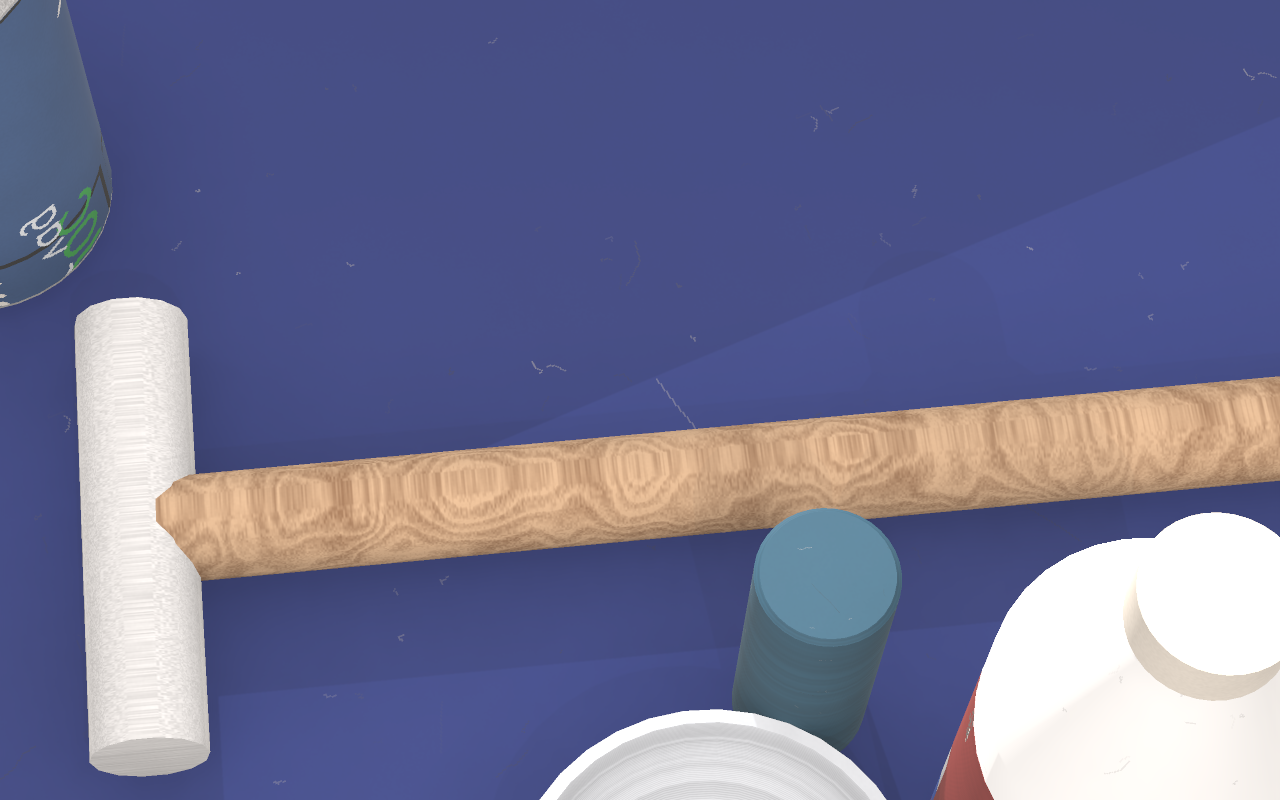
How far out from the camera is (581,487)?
68.1 cm

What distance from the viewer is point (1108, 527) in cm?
70.8

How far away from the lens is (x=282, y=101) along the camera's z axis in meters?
0.751

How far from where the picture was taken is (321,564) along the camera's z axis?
68.3 centimetres

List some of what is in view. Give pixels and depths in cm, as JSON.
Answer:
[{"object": "cylinder", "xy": [817, 623], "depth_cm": 60.9}]

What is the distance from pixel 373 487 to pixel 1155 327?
0.658 feet

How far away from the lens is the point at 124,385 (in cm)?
68.7

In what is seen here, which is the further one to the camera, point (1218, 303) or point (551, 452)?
point (1218, 303)

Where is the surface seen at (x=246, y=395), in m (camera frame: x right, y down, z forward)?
(-0.096, -0.001, 0.716)

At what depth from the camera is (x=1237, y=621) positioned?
0.502 meters

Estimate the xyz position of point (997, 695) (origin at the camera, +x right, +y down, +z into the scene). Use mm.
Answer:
(67, 55, 551)

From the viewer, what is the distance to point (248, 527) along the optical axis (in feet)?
2.216

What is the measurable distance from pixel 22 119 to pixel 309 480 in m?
0.105

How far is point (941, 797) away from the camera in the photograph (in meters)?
0.617

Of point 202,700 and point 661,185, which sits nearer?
point 202,700

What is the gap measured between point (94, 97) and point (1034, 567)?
0.266 metres

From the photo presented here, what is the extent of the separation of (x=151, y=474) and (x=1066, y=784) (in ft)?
0.797

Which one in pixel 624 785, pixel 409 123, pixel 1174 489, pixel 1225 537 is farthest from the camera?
pixel 409 123
